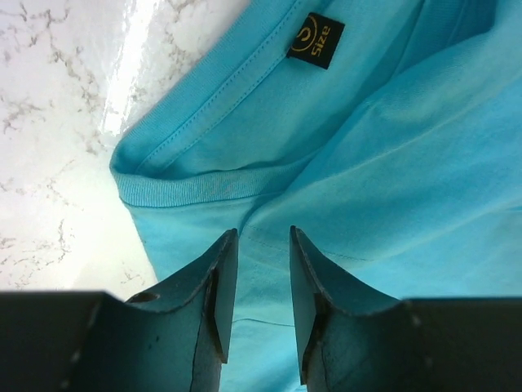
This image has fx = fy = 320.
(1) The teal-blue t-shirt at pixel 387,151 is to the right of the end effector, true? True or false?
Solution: True
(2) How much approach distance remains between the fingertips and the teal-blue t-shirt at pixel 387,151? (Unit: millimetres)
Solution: Approximately 31 millimetres
